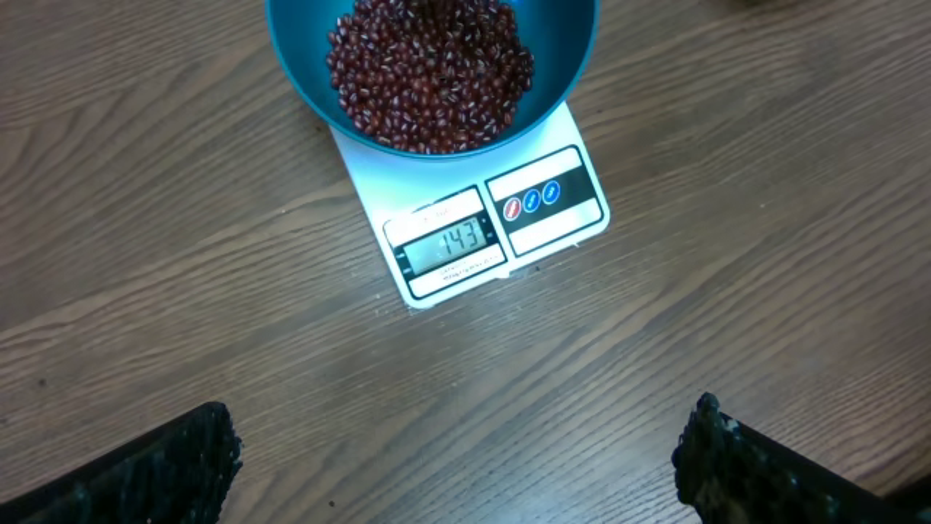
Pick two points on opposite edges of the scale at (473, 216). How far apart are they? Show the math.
Real size ≈ 15.0 cm
Edge pixels: (372, 222), (580, 141)
Size in the image = √((580 - 372)² + (222 - 141)²) = 223 px
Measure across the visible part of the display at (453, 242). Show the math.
Real size ≈ 5.2 cm
Edge pixels: (409, 261), (482, 230)
Size in the image = √((482 - 409)² + (261 - 230)²) = 79 px
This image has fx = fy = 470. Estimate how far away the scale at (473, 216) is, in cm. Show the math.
Distance from the camera = focal length × real size / size in the image = 470 × 15.0 / 223 = 31.6 cm
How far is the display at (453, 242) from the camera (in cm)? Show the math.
Distance from the camera = focal length × real size / size in the image = 470 × 5.2 / 79 = 30.9 cm
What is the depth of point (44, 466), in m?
0.31
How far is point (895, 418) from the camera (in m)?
0.34
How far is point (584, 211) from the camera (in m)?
0.32
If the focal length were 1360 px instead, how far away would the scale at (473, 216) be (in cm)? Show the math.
Distance from the camera = focal length × real size / size in the image = 1360 × 15.0 / 223 = 91.5 cm
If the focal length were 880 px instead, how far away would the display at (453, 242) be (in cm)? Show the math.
Distance from the camera = focal length × real size / size in the image = 880 × 5.2 / 79 = 57.9 cm
